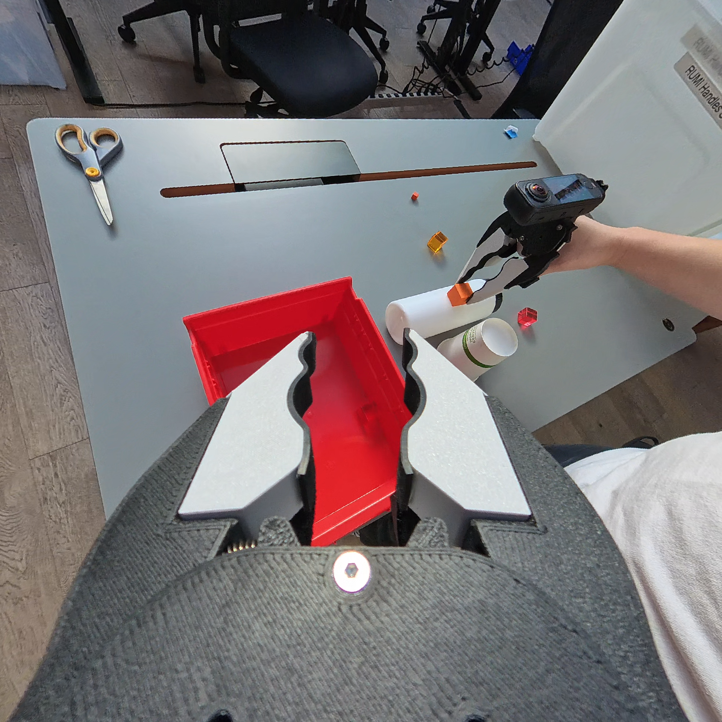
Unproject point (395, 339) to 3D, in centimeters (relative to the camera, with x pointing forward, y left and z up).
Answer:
(50.5, -5.7, 3.7)

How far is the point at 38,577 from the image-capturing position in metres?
0.829

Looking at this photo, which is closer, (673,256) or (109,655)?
(109,655)

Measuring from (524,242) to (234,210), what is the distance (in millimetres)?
458

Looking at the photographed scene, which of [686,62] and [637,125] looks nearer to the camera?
[686,62]

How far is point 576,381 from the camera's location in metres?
0.597

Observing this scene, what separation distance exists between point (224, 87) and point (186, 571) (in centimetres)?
231.6

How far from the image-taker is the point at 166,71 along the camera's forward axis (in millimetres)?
1574

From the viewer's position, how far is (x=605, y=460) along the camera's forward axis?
360 mm

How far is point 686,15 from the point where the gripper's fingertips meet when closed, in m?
0.953

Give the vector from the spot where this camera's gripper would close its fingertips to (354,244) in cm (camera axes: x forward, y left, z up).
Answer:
(41.2, 1.2, 20.3)

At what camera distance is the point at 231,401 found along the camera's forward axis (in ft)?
0.302

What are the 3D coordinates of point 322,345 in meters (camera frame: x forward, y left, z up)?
(0.477, 0.060, 0.025)

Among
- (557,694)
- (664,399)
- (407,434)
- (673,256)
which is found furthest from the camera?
(664,399)

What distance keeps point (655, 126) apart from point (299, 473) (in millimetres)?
995

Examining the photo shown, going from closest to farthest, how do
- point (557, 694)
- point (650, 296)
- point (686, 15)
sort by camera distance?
1. point (557, 694)
2. point (686, 15)
3. point (650, 296)

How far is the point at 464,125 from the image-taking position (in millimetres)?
796

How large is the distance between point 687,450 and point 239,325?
47.9cm

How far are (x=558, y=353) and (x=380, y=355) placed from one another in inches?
16.81

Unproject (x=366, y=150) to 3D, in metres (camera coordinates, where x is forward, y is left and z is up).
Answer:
(0.660, -0.012, 0.459)

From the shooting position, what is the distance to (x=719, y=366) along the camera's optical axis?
1.983 metres

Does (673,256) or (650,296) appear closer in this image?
(673,256)

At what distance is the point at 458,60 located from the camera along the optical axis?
7.391 feet

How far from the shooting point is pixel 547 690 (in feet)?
0.127

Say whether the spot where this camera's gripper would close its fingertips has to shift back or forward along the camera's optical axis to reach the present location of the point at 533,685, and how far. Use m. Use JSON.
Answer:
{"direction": "back", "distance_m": 0.114}

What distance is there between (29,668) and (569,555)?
4.449ft

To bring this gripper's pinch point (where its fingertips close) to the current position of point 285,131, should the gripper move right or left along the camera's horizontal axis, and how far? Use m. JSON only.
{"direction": "left", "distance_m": 0.153}
